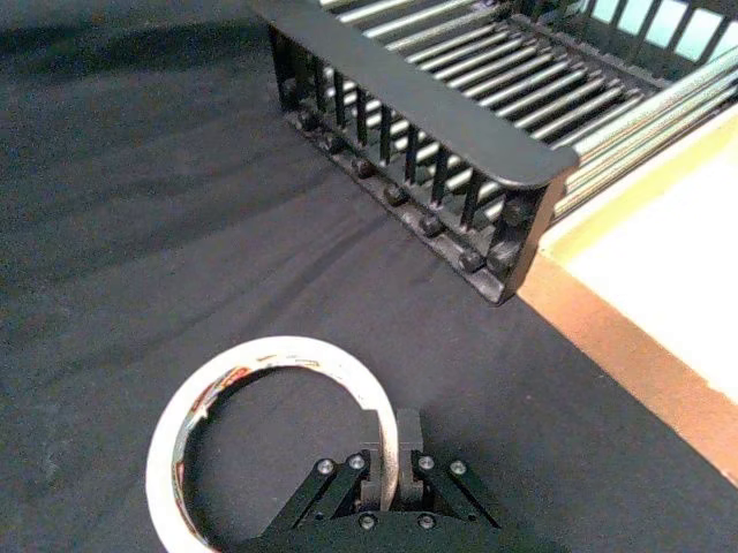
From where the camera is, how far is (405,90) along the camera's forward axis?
0.648 ft

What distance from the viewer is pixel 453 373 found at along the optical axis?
0.689ft

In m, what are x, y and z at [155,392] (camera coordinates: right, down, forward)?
(-0.099, 0.050, 0.207)

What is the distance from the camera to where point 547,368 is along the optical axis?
21.1 centimetres

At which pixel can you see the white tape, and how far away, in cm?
(278,346), 20.1 cm

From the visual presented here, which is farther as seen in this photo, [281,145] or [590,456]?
[281,145]

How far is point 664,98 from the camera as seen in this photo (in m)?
0.209

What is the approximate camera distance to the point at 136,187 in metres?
0.293

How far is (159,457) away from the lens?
0.173 meters

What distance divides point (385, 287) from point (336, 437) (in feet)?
0.271

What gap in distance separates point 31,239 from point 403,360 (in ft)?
0.761

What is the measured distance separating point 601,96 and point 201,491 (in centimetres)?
35.0

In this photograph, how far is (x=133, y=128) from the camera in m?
0.334

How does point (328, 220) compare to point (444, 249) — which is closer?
point (444, 249)

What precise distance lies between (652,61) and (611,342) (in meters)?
0.257

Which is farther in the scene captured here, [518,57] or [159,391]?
[518,57]

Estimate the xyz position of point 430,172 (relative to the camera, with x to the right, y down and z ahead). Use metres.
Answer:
(0.035, -0.067, 0.272)

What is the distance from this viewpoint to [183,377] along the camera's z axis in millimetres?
211
